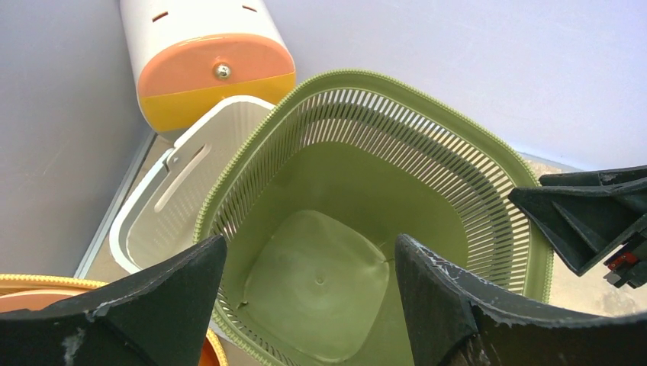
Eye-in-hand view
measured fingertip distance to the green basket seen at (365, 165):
26 centimeters.
